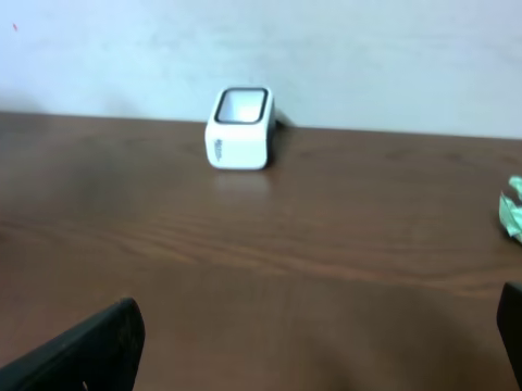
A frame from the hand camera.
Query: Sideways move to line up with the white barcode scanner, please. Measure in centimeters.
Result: left by 9.9 cm
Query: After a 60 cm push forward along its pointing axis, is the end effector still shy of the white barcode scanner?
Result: no
